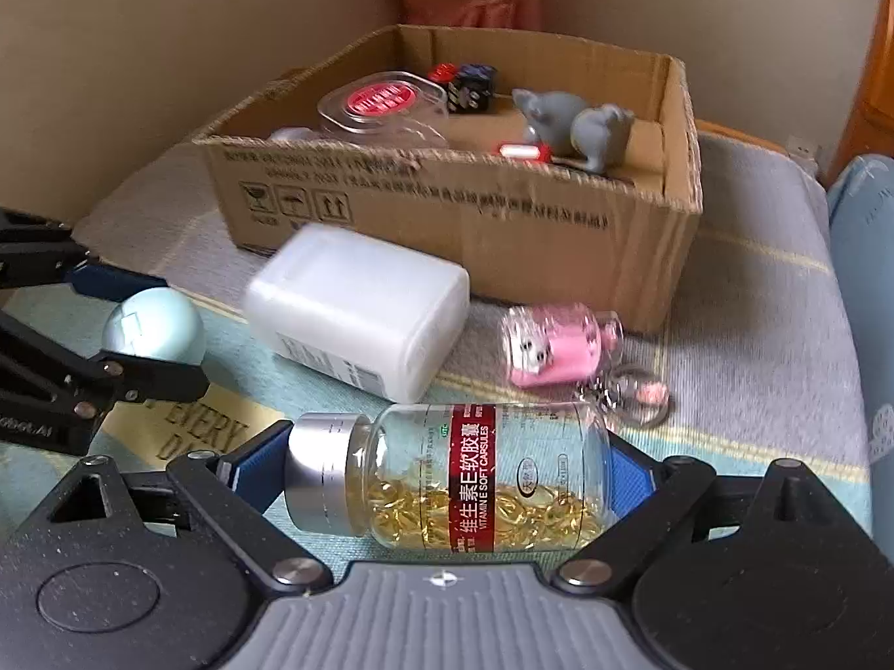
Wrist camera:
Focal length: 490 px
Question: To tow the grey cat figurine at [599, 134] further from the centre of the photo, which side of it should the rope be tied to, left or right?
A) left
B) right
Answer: B

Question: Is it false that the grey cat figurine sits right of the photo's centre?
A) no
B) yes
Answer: A

